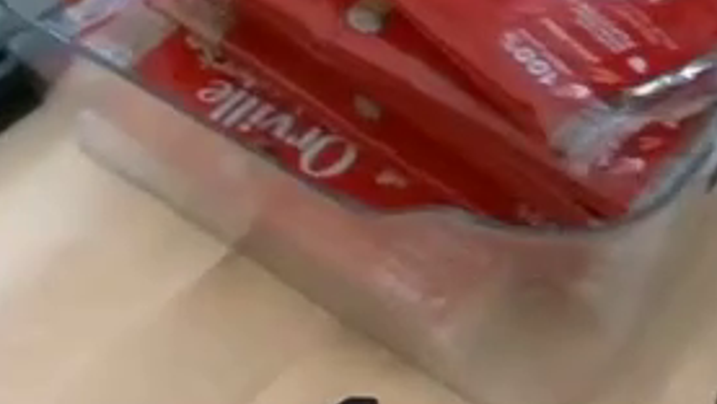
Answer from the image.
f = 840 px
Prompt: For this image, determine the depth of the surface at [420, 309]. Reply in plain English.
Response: The surface at [420, 309] appears at a camera distance of 23.2 centimetres.

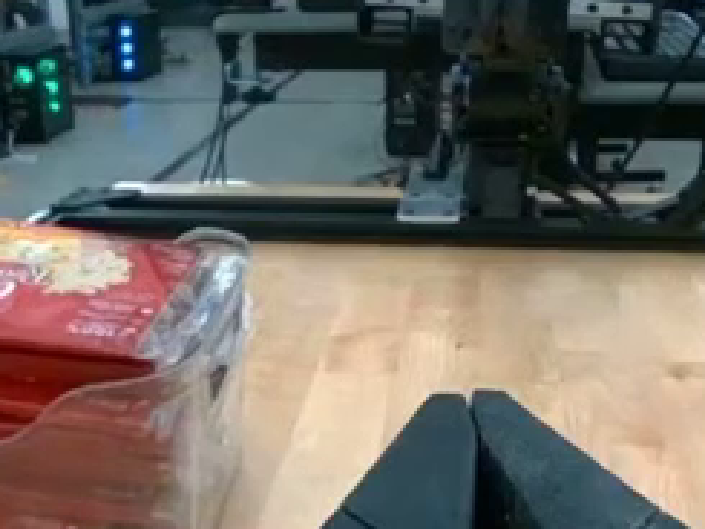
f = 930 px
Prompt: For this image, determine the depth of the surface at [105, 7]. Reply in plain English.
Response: The surface at [105, 7] appears at a camera distance of 520.8 centimetres.

